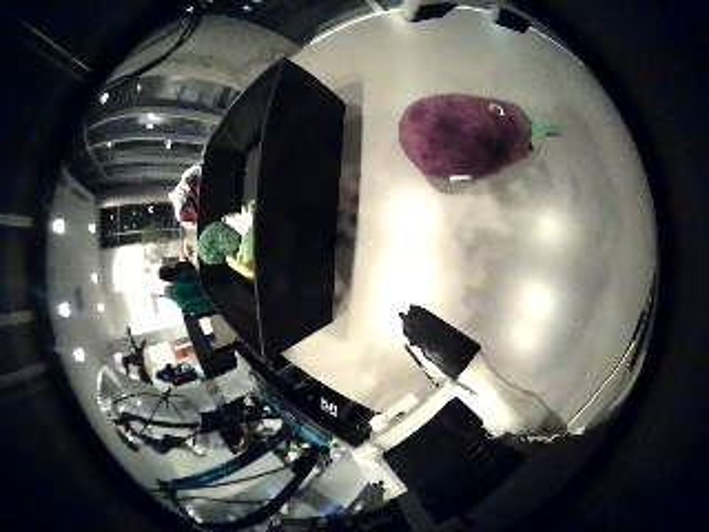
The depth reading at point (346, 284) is 260 millimetres.
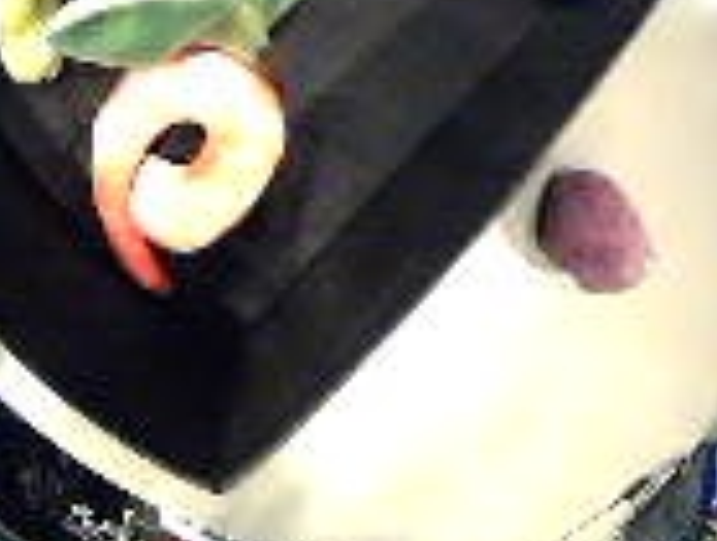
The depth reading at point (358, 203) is 277 millimetres.
